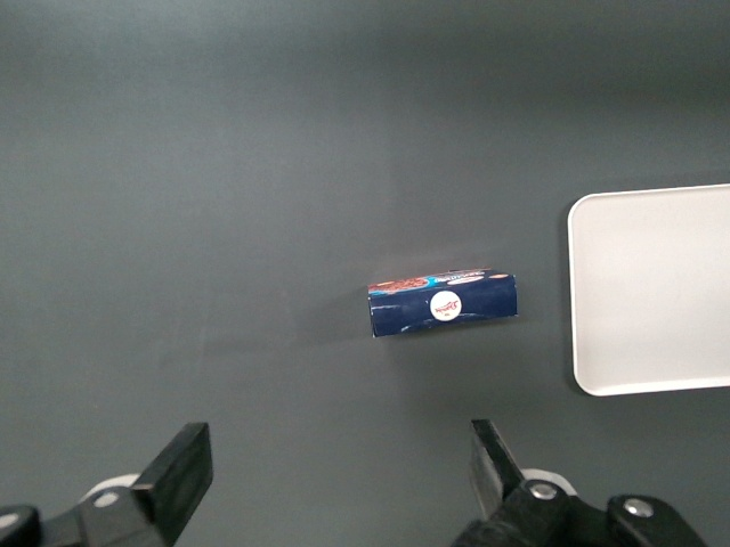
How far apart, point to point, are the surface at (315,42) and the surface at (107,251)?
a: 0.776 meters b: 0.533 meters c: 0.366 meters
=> c: 0.366 meters
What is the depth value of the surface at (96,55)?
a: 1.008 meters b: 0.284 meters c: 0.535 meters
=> c: 0.535 meters
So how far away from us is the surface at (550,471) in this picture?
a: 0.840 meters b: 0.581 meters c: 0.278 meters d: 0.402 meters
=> b: 0.581 meters
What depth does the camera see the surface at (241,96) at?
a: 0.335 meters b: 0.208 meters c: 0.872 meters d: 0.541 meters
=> d: 0.541 meters
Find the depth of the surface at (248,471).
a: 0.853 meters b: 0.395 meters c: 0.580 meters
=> c: 0.580 meters
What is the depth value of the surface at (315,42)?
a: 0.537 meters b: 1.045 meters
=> a: 0.537 meters
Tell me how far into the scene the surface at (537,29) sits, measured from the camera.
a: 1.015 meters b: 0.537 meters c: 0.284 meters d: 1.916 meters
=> b: 0.537 meters
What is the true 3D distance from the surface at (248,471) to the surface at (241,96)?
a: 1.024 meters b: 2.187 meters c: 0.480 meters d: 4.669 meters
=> c: 0.480 meters
